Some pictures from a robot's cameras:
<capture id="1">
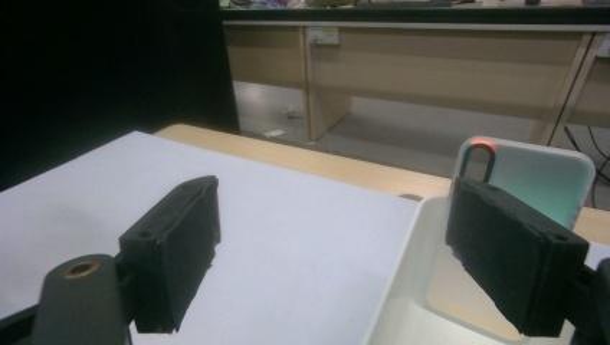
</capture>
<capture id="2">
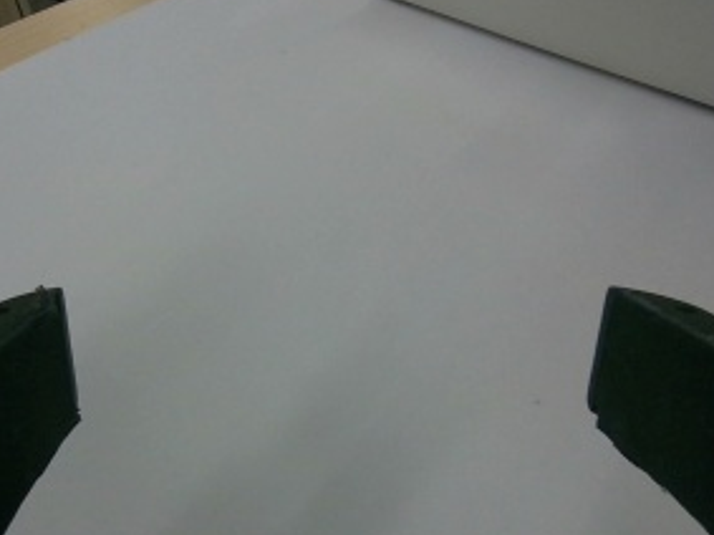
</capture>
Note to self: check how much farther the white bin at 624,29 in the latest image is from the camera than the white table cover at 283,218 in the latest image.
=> 2.8 inches
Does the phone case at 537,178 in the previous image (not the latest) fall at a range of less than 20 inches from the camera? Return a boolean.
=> true
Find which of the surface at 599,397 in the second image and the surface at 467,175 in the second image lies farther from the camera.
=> the surface at 467,175 in the second image
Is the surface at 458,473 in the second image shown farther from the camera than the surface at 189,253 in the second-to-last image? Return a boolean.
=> true
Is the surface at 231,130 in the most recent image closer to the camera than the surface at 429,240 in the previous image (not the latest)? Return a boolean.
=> false
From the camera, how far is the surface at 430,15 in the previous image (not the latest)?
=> 47.7 inches
